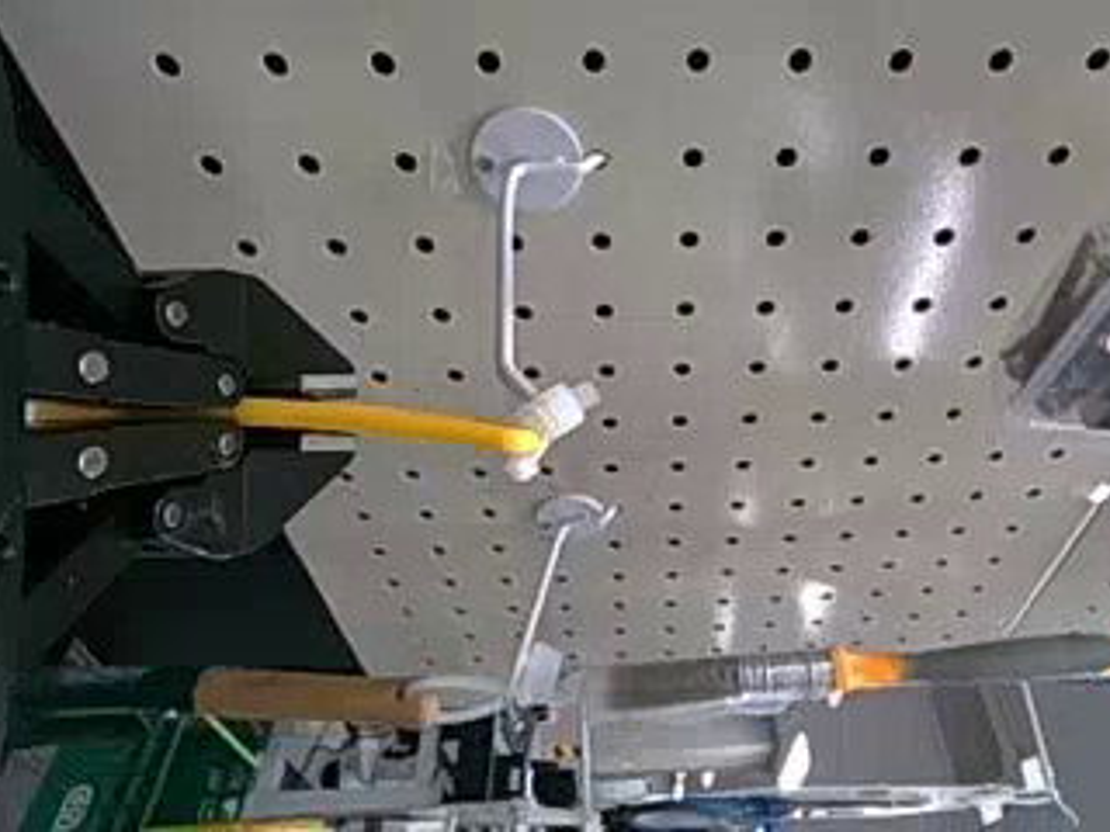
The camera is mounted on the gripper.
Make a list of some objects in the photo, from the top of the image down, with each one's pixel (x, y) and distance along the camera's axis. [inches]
metal pegboard hook: [522, 157]; 8.8 in
metal pegboard hook: [563, 518]; 13.8 in

